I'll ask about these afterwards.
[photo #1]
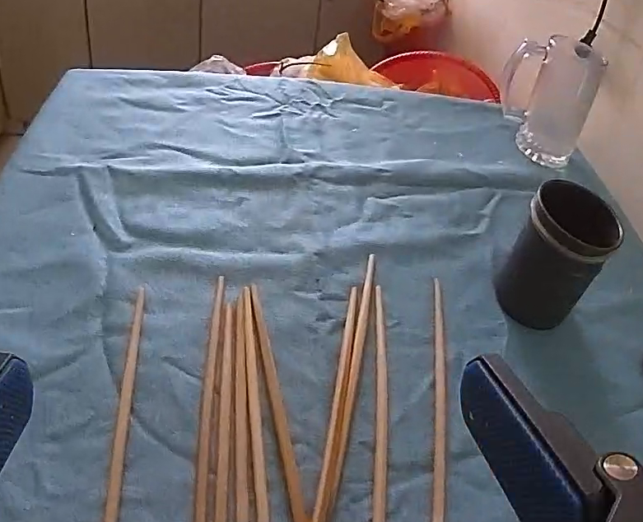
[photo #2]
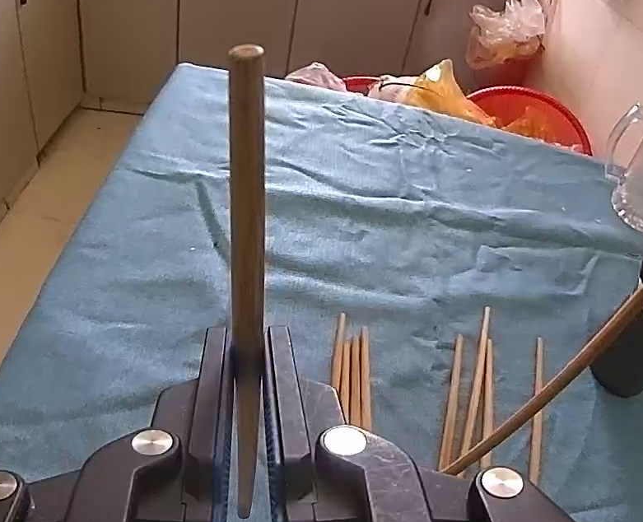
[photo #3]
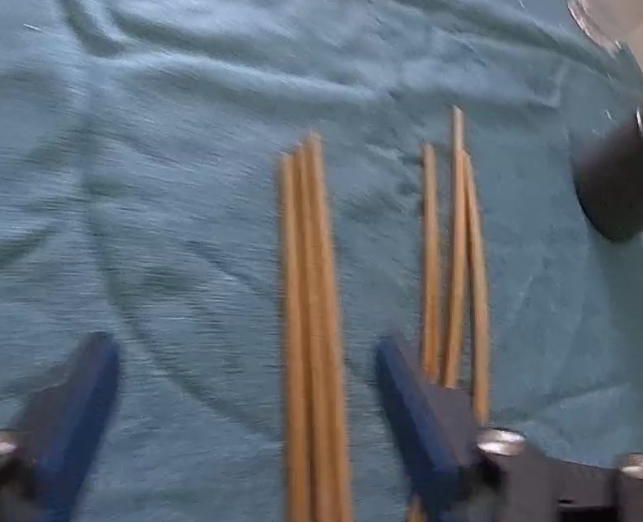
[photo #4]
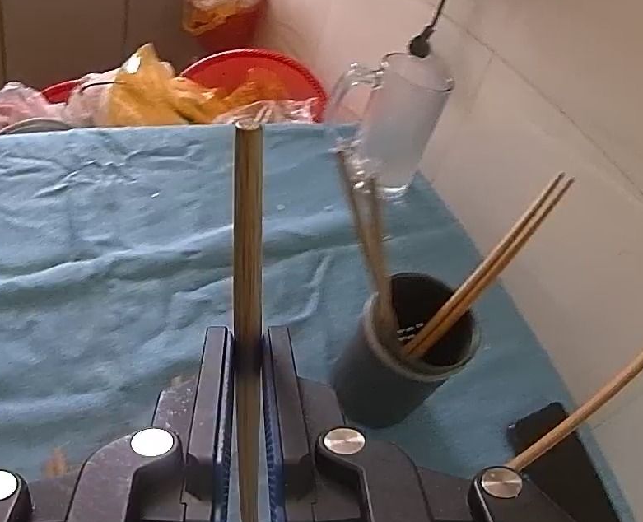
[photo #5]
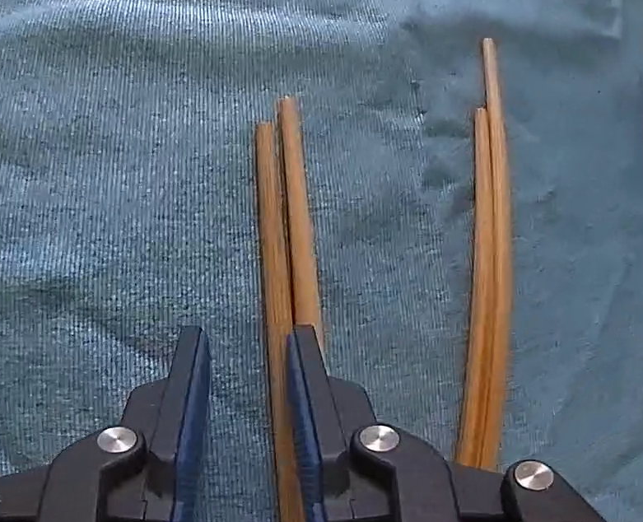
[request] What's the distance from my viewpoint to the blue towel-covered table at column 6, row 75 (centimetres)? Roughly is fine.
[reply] 13
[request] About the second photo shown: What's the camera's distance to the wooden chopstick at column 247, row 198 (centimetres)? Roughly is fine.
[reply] 10
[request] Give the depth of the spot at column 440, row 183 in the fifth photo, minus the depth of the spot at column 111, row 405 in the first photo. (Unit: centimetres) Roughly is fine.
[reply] -12
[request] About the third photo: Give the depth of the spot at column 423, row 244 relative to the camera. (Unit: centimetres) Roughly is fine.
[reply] 26
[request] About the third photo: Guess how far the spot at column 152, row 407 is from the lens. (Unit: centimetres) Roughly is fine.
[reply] 18
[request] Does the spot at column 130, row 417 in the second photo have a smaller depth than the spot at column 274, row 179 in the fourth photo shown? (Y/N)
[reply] Y
